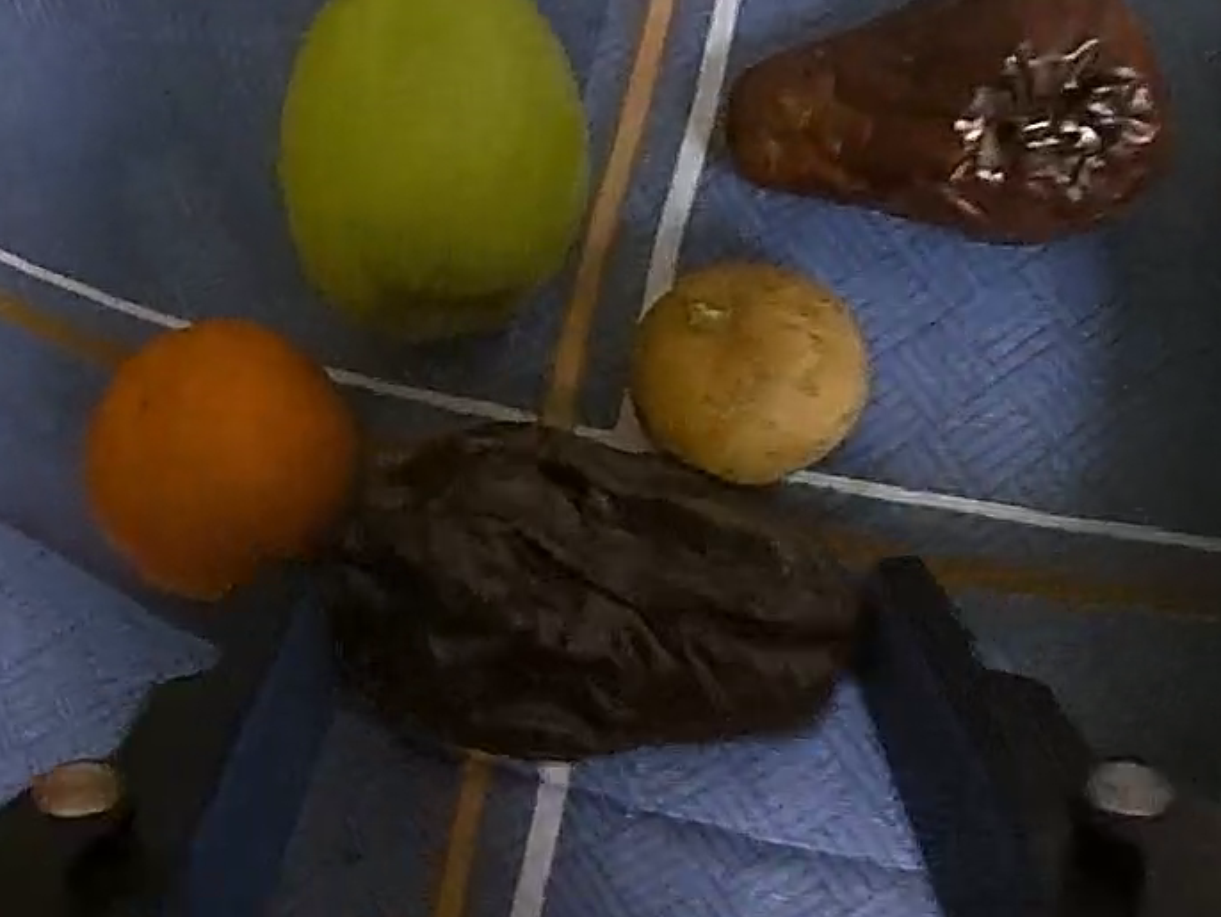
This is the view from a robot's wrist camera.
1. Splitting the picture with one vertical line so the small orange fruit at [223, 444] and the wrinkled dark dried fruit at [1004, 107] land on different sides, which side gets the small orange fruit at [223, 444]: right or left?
Left.
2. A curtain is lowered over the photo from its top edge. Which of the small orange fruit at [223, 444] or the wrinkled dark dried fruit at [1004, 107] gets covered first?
The wrinkled dark dried fruit.
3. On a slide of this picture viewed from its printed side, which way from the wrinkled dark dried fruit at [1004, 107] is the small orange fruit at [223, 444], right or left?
Left.
